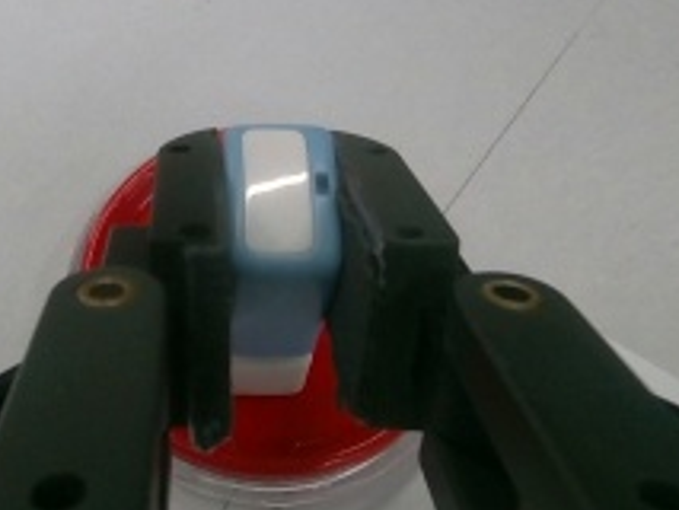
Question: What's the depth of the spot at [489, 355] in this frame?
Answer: about 7.3 cm

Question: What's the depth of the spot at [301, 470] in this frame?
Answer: about 12.0 cm

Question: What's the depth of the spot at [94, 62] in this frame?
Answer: about 17.1 cm

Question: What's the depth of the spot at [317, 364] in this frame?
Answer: about 12.4 cm

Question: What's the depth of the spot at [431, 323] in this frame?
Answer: about 8.9 cm

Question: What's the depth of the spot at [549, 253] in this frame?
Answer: about 16.5 cm

